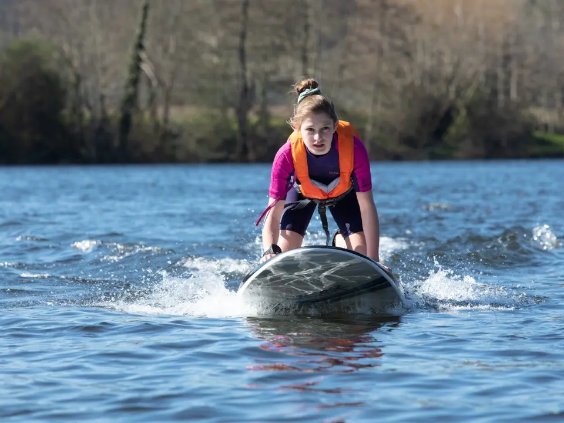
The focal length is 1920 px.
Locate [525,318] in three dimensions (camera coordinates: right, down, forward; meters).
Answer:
(1.89, 0.83, 14.95)

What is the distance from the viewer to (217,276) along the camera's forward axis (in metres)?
20.9

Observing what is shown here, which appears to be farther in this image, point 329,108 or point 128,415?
point 329,108

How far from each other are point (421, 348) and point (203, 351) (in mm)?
1431

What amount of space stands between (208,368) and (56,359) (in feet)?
3.66

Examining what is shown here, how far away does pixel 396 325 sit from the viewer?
14462mm

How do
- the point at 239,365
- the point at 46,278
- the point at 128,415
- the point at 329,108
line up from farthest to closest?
1. the point at 46,278
2. the point at 329,108
3. the point at 239,365
4. the point at 128,415

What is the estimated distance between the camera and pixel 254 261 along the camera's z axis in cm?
2344

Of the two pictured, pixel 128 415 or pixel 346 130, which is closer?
pixel 128 415

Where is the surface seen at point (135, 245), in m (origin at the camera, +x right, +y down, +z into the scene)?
(-1.95, 0.46, 25.56)

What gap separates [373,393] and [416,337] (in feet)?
10.3

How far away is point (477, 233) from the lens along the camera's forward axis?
28284 mm

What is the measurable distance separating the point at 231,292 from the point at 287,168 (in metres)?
2.71

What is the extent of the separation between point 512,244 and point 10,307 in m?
10.9

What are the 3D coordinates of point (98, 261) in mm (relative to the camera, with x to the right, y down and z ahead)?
(-2232, 604, 23389)

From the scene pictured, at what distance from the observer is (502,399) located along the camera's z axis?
10.0 metres

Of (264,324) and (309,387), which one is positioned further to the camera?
(264,324)

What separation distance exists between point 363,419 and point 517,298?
320 inches

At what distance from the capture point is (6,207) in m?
40.0

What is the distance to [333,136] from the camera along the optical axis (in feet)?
49.1

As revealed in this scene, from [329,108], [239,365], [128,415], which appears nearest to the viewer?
[128,415]

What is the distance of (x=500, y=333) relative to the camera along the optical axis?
13.6 metres

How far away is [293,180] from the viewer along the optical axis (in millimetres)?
15336
